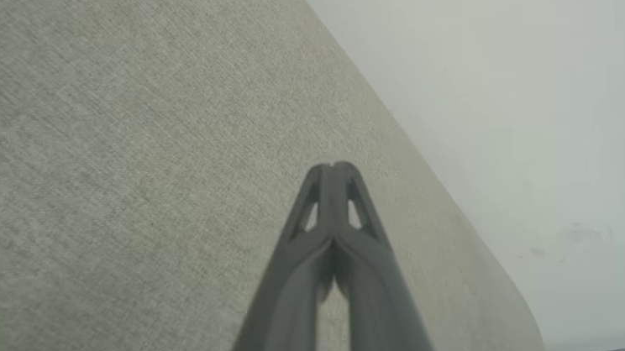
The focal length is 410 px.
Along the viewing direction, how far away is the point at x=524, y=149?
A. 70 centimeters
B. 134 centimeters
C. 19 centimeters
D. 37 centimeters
A. 70 centimeters
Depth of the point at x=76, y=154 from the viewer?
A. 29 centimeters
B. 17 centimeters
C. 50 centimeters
B. 17 centimeters
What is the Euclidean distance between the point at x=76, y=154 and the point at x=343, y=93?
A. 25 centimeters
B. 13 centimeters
A. 25 centimeters
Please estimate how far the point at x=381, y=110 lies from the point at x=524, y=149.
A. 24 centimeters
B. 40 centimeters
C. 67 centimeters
B. 40 centimeters
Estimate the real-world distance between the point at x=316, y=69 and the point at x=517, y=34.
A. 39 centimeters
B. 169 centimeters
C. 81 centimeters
A. 39 centimeters
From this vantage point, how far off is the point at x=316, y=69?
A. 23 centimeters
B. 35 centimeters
B. 35 centimeters
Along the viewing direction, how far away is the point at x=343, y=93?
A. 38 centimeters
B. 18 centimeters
A. 38 centimeters
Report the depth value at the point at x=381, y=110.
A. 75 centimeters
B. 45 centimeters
B. 45 centimeters
